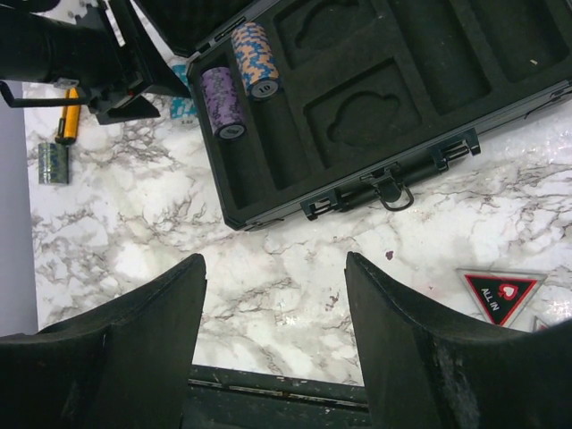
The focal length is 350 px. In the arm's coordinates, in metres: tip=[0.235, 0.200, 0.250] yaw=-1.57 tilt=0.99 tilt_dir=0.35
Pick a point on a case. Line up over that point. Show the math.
Case: at (396, 84)
Going straight down, the gripper lands at: (392, 241)
Error right in the picture ≈ 0.020 m
Error up in the picture ≈ 0.139 m
Picture right, in the arm's axes = (cos(yaw), sin(yaw)) = (cos(-1.57), sin(-1.57)) = (0.001, -1.000)
Picture up, in the arm's axes = (-sin(yaw), cos(yaw)) = (1.000, 0.001)
Move = error right * picture right + error up * picture up = 0.020 * (0.001, -1.000) + 0.139 * (1.000, 0.001) = (0.139, -0.020) m
New position = tip + move = (0.235, 0.200) + (0.139, -0.020) = (0.374, 0.180) m
Distance to move = sqrt(0.139^2 + (-0.020)^2) = 0.140 m
Lined up before the move (within 0.02 m)? 0.140 >= 0.02, so no
